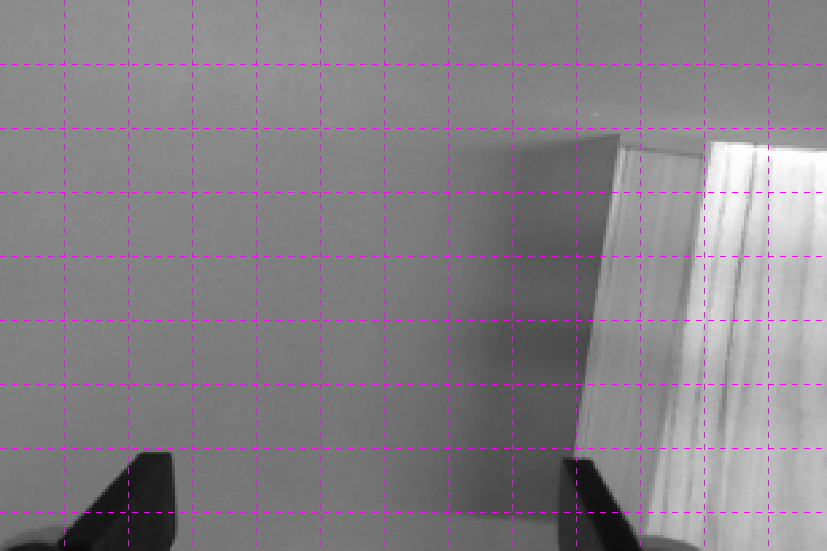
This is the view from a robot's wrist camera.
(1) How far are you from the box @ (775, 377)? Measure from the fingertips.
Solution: 14.9 inches
